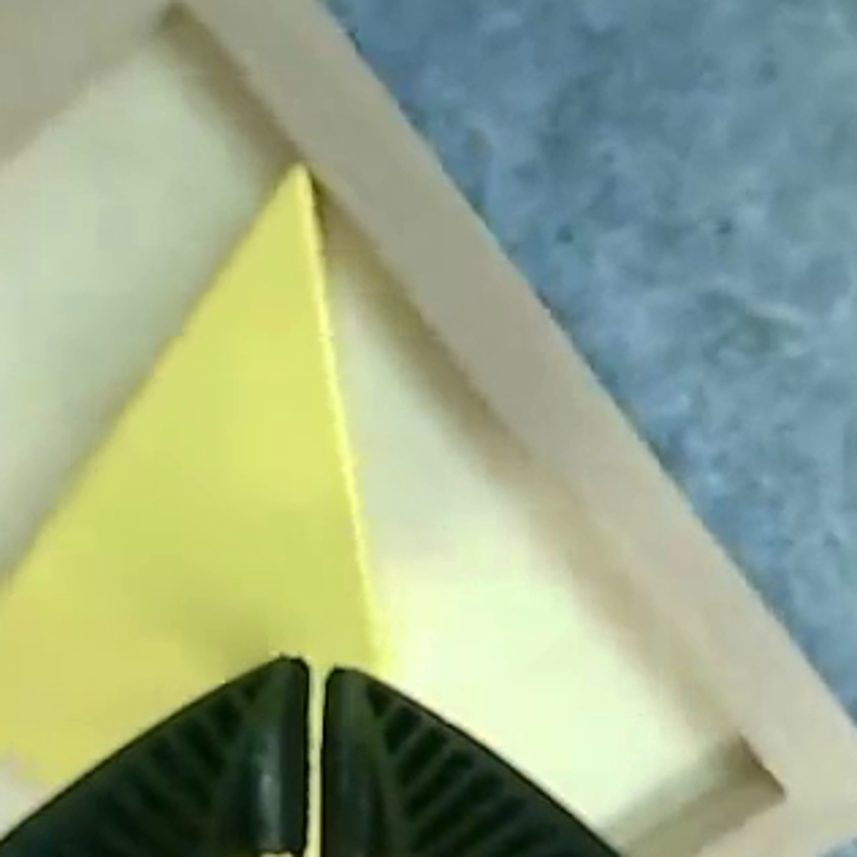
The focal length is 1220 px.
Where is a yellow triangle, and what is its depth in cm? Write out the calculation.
Pixel: (202, 549)
Endpoints: (110, 438), (372, 621)
Span in the image = sqrt((372 - 110)^2 + (621 - 438)^2) = 320 px
Actual span: about 3.2 cm
Depth = focal length * actual span / span in the image = 1220 * 3.2 / 320 = 12.2 cm
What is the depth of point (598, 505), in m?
0.12
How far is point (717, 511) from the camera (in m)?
0.13
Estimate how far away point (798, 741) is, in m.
0.13
